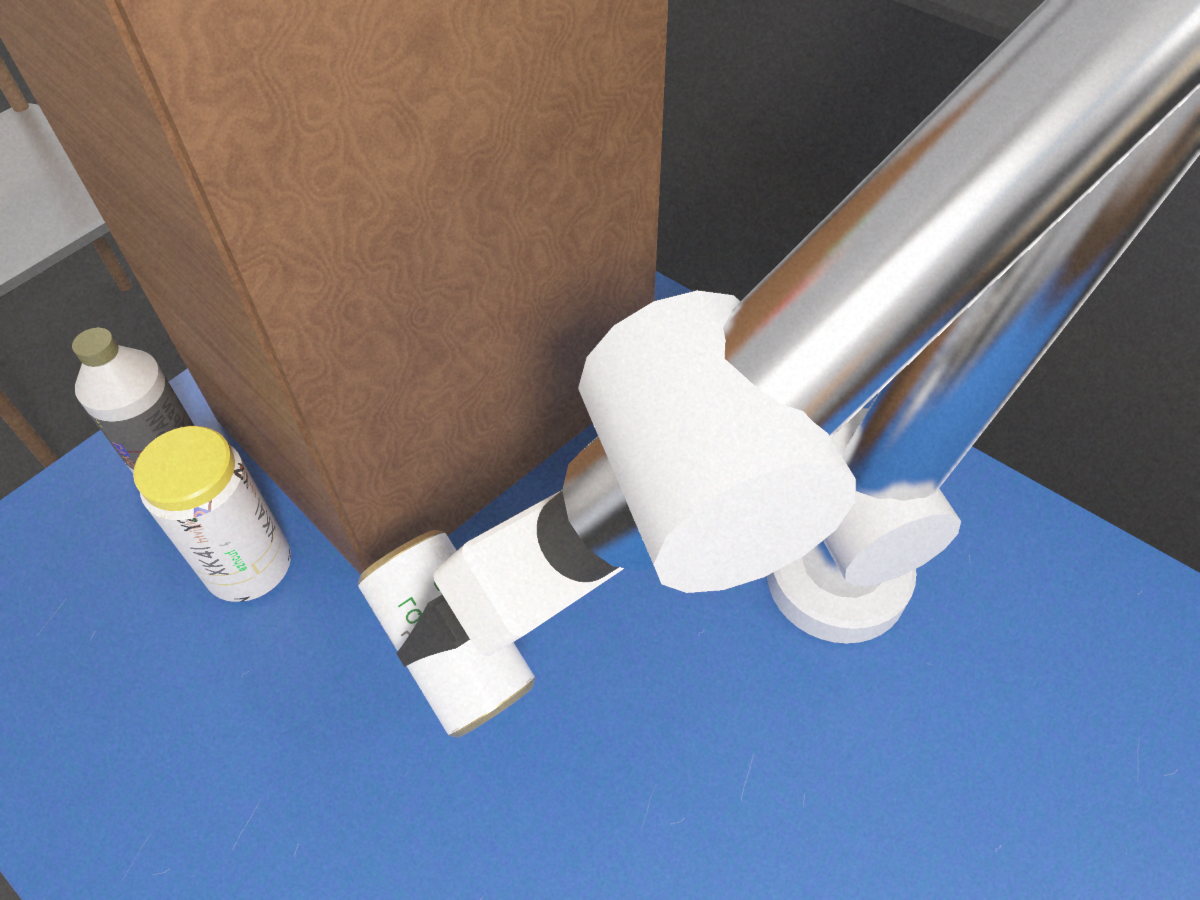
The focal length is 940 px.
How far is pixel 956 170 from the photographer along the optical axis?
34.9 cm

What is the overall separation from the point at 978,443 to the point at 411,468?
2.440 ft

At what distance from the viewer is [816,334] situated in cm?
35.8

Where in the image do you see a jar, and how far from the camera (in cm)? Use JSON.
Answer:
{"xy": [213, 512], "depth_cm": 66.5}

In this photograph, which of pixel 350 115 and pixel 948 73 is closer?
pixel 350 115

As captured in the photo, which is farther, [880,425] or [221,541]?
[221,541]

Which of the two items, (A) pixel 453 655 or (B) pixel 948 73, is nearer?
(A) pixel 453 655

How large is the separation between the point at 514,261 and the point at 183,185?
0.785 ft

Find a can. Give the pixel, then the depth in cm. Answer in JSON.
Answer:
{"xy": [451, 674], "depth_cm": 58.2}

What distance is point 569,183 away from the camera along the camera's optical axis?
0.638 metres

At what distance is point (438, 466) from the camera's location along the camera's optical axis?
0.728m

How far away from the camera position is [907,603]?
2.427ft

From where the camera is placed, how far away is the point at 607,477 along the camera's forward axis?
40.3 centimetres

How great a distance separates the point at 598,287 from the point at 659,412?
0.396 metres

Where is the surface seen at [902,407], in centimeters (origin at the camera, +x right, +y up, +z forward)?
(18.6, 2.6, 57.4)

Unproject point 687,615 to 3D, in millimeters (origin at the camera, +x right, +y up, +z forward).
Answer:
(71, -134, 755)

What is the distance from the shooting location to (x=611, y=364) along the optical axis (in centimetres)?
38.8

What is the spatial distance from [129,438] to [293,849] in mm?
366

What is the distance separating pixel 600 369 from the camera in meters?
0.393
